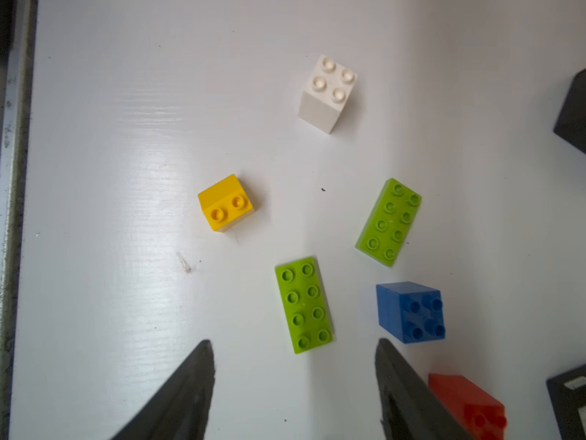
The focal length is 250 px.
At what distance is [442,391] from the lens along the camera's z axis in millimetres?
189

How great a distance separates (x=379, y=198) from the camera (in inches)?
8.46

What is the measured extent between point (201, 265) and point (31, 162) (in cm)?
14.7

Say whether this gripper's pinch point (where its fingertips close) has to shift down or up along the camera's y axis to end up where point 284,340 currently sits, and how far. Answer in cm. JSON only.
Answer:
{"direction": "down", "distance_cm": 3.9}

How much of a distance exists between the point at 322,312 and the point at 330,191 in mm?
92

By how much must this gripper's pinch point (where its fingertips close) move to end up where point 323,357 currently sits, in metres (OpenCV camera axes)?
(0.021, 0.053, 0.106)

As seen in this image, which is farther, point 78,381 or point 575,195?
point 575,195

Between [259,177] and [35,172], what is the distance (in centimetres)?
16.9

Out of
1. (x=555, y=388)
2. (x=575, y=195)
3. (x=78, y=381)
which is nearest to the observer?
(x=78, y=381)

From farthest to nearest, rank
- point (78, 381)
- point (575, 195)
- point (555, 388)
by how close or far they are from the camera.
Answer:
point (575, 195) → point (555, 388) → point (78, 381)

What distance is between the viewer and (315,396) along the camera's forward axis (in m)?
0.197

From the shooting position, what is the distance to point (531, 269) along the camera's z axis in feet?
0.762

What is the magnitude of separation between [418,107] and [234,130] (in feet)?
0.555

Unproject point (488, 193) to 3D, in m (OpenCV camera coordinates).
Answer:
(0.182, -0.023, 0.232)

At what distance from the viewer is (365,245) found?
206mm

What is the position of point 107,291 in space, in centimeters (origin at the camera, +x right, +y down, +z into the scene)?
(-14.0, 5.0, 18.3)

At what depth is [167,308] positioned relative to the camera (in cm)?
18.7

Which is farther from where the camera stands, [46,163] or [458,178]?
[458,178]

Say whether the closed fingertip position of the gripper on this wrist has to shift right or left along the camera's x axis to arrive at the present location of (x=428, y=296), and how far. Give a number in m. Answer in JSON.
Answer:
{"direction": "right", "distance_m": 0.088}

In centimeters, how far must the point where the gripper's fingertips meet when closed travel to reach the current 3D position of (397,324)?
10.8

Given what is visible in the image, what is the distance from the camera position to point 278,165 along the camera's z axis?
20.7 centimetres

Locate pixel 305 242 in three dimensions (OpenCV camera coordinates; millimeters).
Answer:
(10, 18, 205)

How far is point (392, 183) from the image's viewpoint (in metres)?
0.213

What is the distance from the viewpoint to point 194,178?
197 millimetres

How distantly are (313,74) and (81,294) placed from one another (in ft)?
0.757

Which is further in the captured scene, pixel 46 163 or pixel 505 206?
pixel 505 206

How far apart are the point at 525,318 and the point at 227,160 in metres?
0.294
